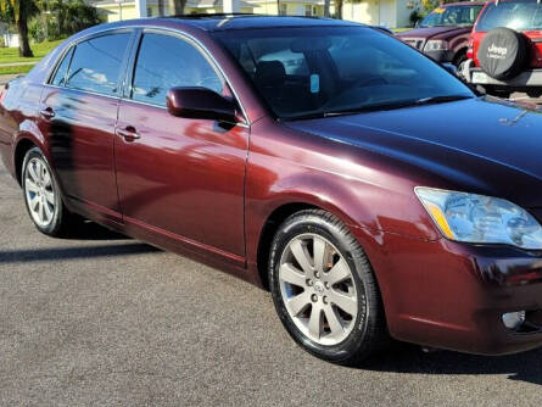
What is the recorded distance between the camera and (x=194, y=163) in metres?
4.06

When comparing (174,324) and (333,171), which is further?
(174,324)

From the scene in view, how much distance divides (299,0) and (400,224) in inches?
2768

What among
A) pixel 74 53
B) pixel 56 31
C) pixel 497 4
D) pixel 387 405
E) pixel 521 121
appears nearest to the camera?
pixel 387 405

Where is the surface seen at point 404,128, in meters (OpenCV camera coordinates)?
(0.65, -0.36, 3.62)

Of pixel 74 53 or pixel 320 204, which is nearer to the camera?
pixel 320 204

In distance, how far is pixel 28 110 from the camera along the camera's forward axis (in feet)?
18.6

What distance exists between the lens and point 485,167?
10.3ft

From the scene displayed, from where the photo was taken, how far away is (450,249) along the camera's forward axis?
9.69 ft

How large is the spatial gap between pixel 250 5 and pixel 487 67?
5296cm

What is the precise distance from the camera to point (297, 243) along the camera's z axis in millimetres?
3530

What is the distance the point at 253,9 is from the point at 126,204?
64056 millimetres

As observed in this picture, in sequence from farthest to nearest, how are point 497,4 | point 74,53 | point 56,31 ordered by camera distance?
point 56,31 > point 497,4 > point 74,53

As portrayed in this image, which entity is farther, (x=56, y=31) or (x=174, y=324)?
(x=56, y=31)

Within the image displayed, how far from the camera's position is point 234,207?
3849 mm

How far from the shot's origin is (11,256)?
17.6 ft

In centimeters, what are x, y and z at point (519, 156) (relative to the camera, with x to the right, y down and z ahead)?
(109, -21, 328)

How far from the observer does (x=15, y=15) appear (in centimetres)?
3817

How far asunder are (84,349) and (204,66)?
1.61 meters

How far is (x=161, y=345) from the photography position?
12.6 feet

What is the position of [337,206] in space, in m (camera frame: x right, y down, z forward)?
(0.29, 0.01, 3.27)

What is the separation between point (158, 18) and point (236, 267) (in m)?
1.80

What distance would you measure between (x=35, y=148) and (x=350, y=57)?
2.54 meters
